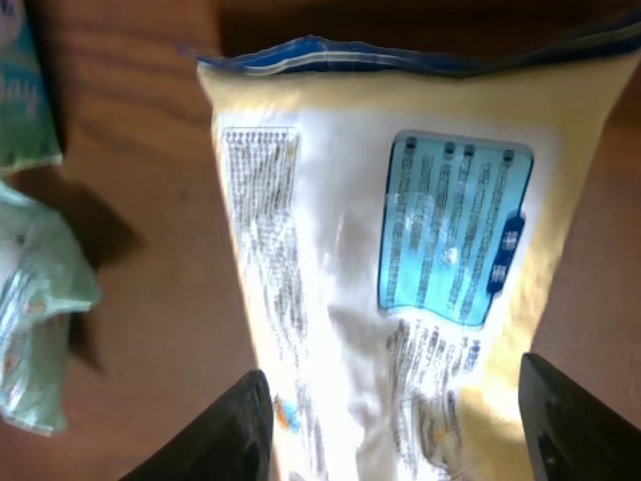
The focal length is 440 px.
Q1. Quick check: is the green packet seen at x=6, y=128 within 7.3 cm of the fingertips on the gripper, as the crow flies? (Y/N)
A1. N

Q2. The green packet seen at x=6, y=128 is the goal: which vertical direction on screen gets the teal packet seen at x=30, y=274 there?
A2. up

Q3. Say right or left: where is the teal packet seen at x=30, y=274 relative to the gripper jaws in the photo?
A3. left

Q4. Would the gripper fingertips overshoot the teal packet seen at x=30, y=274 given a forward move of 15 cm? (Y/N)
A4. Y

